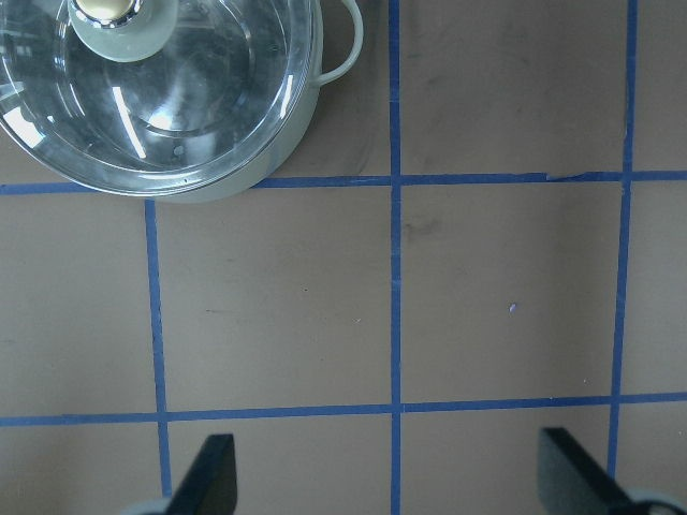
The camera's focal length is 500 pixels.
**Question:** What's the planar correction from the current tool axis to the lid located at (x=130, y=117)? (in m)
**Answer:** The alignment correction needed for the lid located at (x=130, y=117) in gripper coordinates is 0.176 meters left and 0.144 meters up.

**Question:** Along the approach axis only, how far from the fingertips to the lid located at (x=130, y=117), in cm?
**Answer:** The lid located at (x=130, y=117) is 23.0 centimeters ahead.

